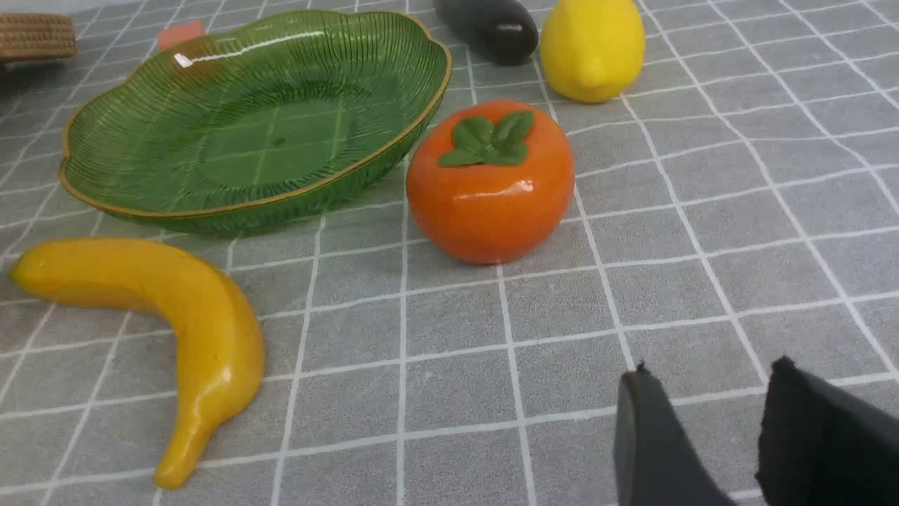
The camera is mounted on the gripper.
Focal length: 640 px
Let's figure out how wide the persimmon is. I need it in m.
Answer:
0.082 metres.
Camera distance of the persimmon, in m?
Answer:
0.281 metres.
